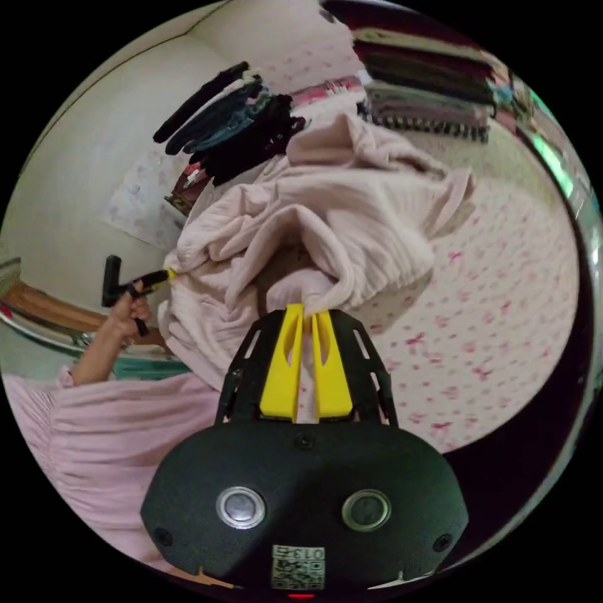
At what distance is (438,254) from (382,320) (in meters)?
0.120

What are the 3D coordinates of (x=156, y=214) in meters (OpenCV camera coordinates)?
(-1.471, -0.921, 1.267)

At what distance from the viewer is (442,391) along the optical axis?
147mm

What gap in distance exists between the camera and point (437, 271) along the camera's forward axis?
18.2 centimetres

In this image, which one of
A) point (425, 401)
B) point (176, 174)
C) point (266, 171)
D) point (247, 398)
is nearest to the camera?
point (247, 398)

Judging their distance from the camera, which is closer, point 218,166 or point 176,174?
point 218,166

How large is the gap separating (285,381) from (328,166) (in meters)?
0.364

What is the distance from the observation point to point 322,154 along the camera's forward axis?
26.1cm

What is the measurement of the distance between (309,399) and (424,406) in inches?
5.87

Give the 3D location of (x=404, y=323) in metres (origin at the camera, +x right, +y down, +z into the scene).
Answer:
(0.123, 0.020, 0.188)

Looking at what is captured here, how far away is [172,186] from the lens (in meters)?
1.267

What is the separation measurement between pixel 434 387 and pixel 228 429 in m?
0.213

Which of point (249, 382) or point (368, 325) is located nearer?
point (249, 382)

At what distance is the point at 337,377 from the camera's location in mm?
70

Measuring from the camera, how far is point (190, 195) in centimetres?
123.9

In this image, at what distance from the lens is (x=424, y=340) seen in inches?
6.80

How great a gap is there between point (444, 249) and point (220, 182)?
2.538 ft

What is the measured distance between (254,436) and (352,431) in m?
0.031

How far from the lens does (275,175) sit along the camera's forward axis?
1.293ft

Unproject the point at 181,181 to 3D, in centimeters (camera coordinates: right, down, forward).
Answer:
(-119.0, -122.9, 123.0)

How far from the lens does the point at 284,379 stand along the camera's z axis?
0.229 ft

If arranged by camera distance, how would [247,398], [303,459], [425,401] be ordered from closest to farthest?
[303,459] < [247,398] < [425,401]

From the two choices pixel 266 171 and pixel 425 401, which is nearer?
pixel 425 401
